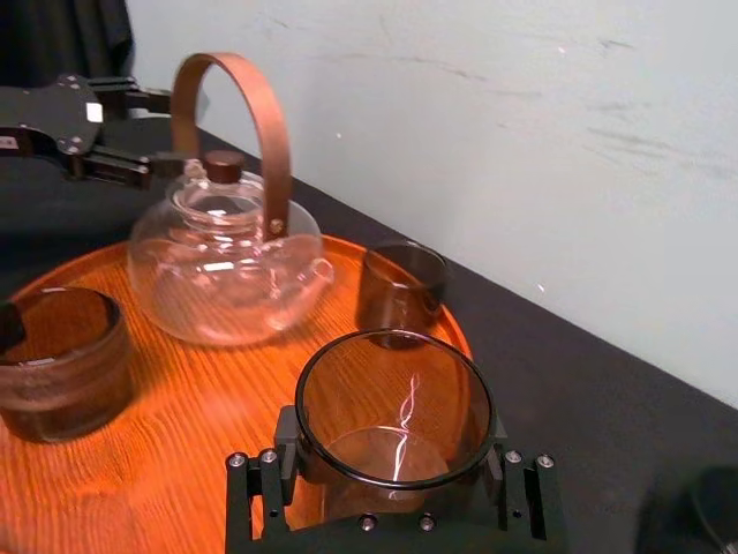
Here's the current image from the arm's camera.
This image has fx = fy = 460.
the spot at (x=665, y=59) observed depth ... 12.4 inches.
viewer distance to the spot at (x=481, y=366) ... 13.7 inches.
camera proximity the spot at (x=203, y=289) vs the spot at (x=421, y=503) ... The spot at (x=421, y=503).
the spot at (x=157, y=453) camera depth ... 9.8 inches.
